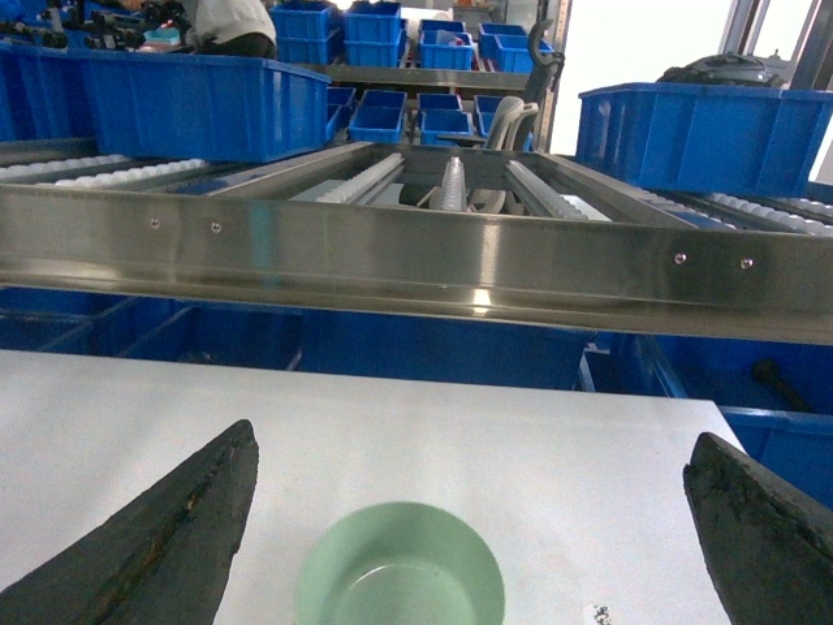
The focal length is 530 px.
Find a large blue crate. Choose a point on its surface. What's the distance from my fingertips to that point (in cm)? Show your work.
Where the fingertips would meet: pixel (472, 444), depth ~ 10.1 cm
Large blue crate: pixel (664, 136), depth ~ 86.8 cm
Ahead = object depth - fingertip depth = 86.8 - 10.1 = 76.7 cm
Right of the fingertips ~ 38.6 cm
Down from the fingertips ~ -33.9 cm
Total distance = sqrt(ahead**2 + right**2 + down**2) = sqrt(76.7**2 + 38.6**2 + (-33.9)**2) = 92.3 cm
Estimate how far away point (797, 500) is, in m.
0.078
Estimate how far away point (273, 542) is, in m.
0.370
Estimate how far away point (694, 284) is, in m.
0.478
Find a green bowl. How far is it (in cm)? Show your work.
Pixel: (400, 563)
Edges: (305, 563), (496, 563)
Span in the image = 496 - 305 = 191 px
Physical span ~ 11.9 cm
Distance from the camera = focal length * physical span / span in the image = 530 * 11.9 / 191 = 33.0 cm
